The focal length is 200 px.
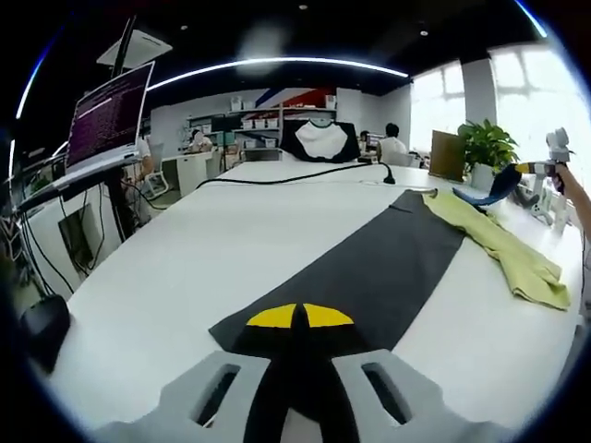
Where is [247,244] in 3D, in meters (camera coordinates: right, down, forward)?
(-0.060, 0.027, 0.204)

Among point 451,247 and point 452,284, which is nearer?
point 452,284

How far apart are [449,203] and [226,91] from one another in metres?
5.908

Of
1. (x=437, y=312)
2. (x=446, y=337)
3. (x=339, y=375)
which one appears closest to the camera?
(x=339, y=375)

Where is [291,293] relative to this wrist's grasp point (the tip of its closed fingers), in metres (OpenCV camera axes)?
(-0.005, 0.004, 0.009)

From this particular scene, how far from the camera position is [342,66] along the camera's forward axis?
3.415 meters

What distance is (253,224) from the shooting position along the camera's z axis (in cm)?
25.1

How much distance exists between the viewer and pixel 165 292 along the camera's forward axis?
0.401 feet

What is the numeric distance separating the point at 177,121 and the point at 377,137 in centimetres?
550.3

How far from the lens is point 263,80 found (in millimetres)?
4122

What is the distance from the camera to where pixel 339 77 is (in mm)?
3907

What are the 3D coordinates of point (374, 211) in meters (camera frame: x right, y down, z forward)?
(0.118, -0.012, 0.303)

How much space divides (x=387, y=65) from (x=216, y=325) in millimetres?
4512

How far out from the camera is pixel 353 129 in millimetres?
1108

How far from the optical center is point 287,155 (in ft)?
3.522

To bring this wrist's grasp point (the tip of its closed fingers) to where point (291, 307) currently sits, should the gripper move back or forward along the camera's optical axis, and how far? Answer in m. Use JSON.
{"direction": "back", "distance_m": 0.024}

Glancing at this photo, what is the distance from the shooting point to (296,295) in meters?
0.132

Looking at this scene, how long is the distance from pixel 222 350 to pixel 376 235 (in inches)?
7.90

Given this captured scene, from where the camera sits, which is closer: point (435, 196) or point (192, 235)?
point (192, 235)

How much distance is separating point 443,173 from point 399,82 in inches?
169.11

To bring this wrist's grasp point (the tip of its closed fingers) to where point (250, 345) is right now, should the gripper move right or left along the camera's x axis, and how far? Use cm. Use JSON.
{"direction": "left", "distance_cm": 1.9}

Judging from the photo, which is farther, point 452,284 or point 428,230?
point 428,230

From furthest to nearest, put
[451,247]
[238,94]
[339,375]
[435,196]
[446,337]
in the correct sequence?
[238,94], [435,196], [451,247], [446,337], [339,375]

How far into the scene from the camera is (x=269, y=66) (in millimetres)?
3478

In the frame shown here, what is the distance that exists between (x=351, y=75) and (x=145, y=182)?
4.809 metres

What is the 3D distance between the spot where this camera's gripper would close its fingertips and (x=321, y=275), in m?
0.037

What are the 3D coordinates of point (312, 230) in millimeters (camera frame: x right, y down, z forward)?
(13, 13, 237)
